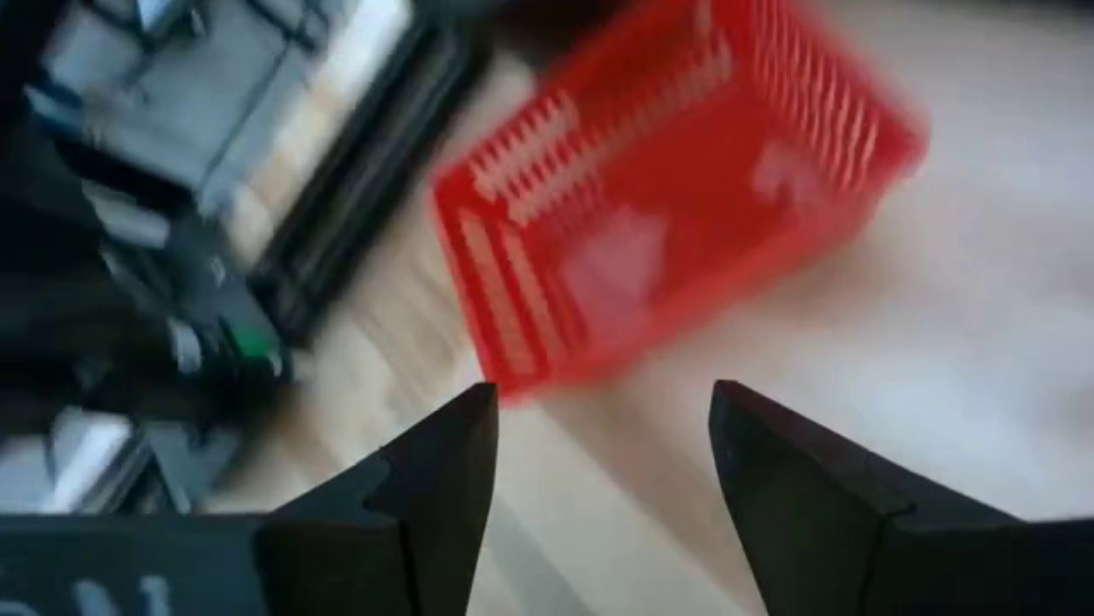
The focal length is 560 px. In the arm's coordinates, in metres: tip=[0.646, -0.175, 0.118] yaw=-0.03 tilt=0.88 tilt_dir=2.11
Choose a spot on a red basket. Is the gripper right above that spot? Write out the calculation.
Red basket: pixel (667, 189)
Where the gripper would land: (756, 455)
Gap right in the image ≈ -0.024 m
Gap up in the image ≈ 0.117 m
Image right, in the arm's axes = (cos(yaw), sin(yaw)) = (cos(-0.03), sin(-0.03)) = (1.000, -0.030)
Image up, in the arm's axes = (-sin(yaw), cos(yaw)) = (0.030, 1.000)
Move = gap right × image right + gap up × image up = -0.024 × (1.000, -0.030) + 0.117 × (0.030, 1.000) = (-0.020, 0.118) m
Target = tip + move = (0.646, -0.175) + (-0.020, 0.118) = (0.626, -0.057) m
Distance to move = √((-0.020)² + 0.118²) = 0.120 m
Lined up (within 0.02 m)? 0.120 ≥ 0.02, so no
